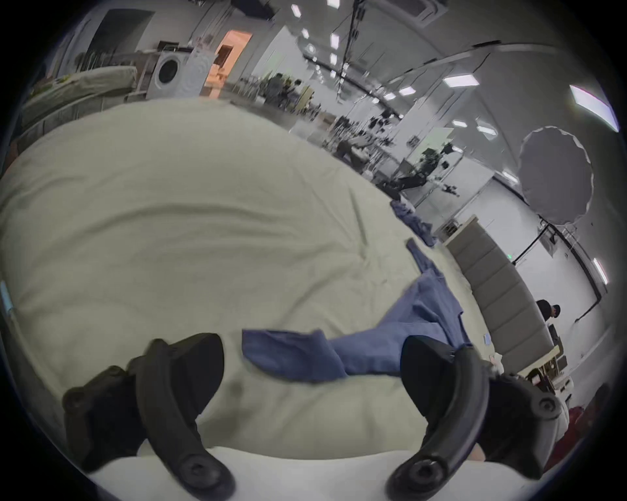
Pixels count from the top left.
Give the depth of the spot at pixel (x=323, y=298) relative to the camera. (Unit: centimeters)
22.4 cm
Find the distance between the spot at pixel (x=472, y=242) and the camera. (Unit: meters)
1.057 m
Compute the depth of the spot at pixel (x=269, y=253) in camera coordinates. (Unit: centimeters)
22.4 cm
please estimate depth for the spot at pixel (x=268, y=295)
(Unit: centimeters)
18.6 cm
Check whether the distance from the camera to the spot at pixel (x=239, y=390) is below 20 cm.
yep
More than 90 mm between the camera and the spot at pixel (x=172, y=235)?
yep
